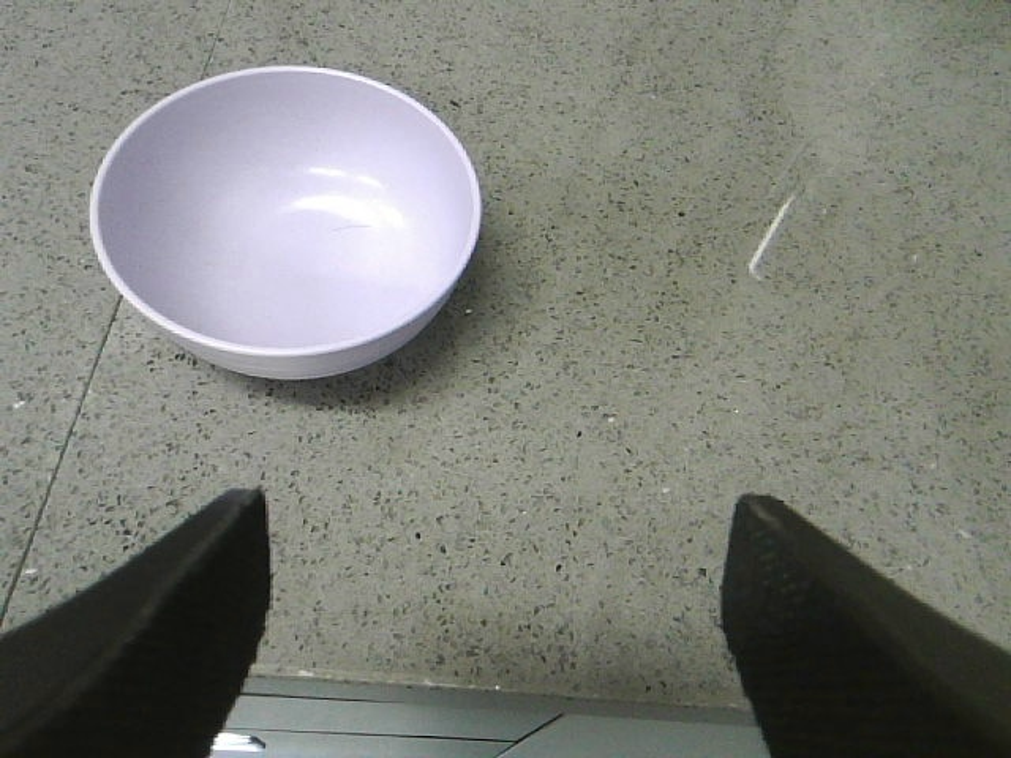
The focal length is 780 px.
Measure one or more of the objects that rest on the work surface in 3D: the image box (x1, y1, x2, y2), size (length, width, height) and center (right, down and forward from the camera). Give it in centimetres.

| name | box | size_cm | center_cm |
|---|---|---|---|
| white bowl | [90, 66, 480, 379] | [12.9, 12.8, 5.8] | [-7.8, -5.0, 30.0] |

